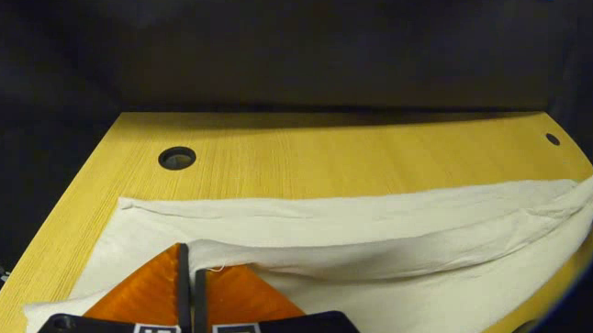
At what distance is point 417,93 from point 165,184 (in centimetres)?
42.6

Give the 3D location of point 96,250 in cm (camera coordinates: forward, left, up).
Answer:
(23.4, 18.6, -10.7)

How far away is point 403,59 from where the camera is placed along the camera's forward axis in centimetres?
39.9

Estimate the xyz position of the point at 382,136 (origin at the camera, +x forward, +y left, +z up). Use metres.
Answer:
(0.461, -0.141, 0.049)

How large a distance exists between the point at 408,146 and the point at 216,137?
30.0 cm

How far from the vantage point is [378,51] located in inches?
15.04

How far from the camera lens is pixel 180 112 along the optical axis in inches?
17.89

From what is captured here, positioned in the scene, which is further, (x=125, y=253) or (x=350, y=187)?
(x=350, y=187)

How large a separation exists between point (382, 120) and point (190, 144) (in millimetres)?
325

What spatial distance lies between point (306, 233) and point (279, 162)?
13.2 cm

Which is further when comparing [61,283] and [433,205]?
[433,205]

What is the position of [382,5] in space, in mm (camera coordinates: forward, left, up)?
(317, -130, 219)

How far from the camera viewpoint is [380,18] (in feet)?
1.102

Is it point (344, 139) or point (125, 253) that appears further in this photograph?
point (344, 139)

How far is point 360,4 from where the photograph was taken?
12.33 inches

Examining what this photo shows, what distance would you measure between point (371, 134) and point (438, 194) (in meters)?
0.163

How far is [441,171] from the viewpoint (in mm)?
400

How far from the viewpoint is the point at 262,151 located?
1.334 ft

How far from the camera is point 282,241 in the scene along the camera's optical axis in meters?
0.282

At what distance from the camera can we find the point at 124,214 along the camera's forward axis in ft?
0.921

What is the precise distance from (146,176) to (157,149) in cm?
6.1
